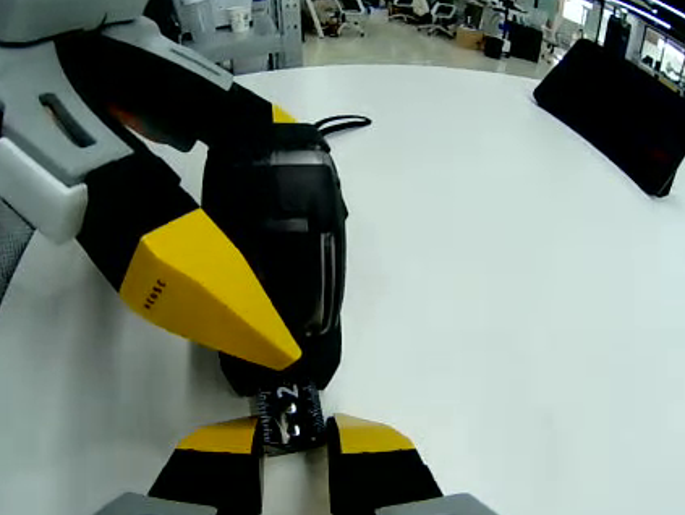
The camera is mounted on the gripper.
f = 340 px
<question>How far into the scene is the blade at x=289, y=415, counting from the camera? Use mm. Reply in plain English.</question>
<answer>It's roughly 110 millimetres from the lens.</answer>
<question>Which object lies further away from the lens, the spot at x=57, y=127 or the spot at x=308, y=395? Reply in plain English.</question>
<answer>The farther one is the spot at x=308, y=395.</answer>
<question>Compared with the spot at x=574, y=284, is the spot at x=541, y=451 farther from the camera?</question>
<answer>No.</answer>
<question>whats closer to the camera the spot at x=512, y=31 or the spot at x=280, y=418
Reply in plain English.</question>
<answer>The spot at x=280, y=418 is closer.</answer>
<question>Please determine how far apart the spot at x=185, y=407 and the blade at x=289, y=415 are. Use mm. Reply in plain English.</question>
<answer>Approximately 49 millimetres.</answer>
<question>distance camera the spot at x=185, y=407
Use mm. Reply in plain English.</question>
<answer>That's 124 millimetres.</answer>
